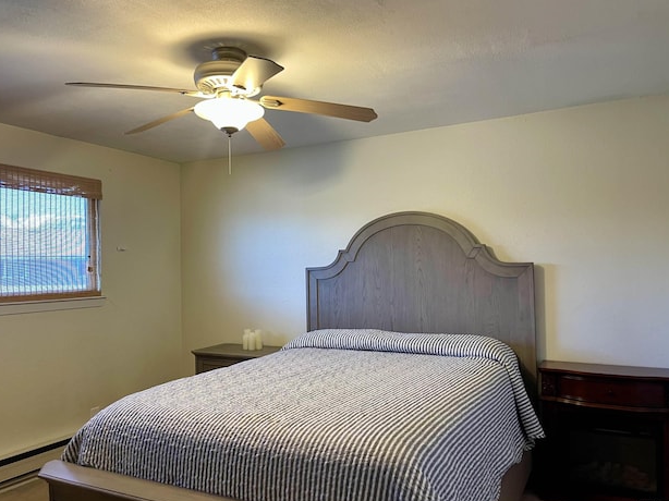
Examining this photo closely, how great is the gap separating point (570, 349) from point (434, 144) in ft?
5.24

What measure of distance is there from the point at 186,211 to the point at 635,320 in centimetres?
356

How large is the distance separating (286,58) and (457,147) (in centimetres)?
160

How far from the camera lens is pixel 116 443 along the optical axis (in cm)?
200

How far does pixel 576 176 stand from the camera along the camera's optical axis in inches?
125

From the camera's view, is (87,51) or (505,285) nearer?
(87,51)

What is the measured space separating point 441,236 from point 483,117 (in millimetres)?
819

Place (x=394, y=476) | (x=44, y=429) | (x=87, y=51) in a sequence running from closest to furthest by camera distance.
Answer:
(x=394, y=476)
(x=87, y=51)
(x=44, y=429)

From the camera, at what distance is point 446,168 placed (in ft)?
11.7

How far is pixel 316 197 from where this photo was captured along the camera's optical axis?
4045 mm

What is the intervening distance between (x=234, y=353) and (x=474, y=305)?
176 cm

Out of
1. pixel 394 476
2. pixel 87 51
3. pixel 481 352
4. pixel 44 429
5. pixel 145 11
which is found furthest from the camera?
pixel 44 429

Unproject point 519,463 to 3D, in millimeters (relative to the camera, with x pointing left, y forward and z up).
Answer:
(-947, 2652, -1092)

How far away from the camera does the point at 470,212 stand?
11.4 ft

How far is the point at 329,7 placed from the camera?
6.14ft

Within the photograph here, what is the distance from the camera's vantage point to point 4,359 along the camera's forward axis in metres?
3.29

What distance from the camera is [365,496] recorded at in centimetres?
154

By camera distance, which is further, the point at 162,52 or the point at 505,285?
the point at 505,285

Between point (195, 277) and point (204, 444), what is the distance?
2.93m

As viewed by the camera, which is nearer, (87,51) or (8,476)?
(87,51)

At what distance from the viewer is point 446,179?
357cm

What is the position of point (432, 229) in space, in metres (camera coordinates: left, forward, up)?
(-0.66, 3.52, 0.14)

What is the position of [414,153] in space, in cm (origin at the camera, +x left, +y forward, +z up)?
(-57, 368, 69)
